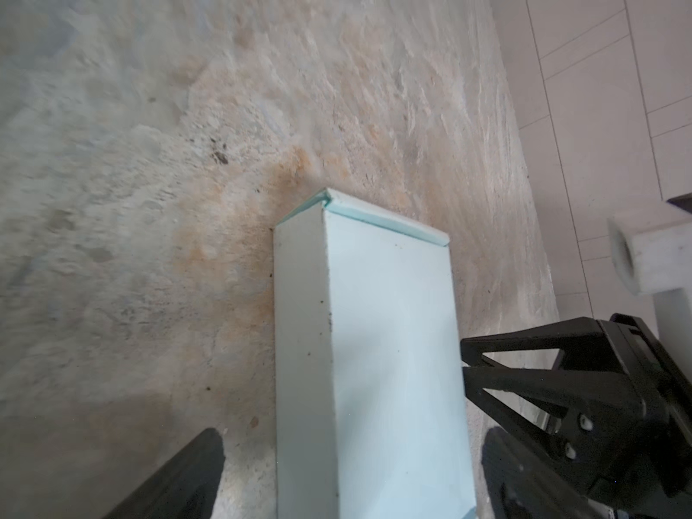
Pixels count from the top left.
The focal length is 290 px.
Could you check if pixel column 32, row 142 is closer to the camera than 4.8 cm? no
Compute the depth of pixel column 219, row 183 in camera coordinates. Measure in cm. About 13.1 cm.
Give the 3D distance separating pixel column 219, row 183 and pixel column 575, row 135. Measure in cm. About 67.0 cm, straight-line.
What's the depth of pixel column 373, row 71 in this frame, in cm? Looks like 23.4 cm.
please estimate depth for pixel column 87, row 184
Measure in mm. It's roughly 100 mm from the lens.
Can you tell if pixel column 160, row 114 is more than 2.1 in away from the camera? yes
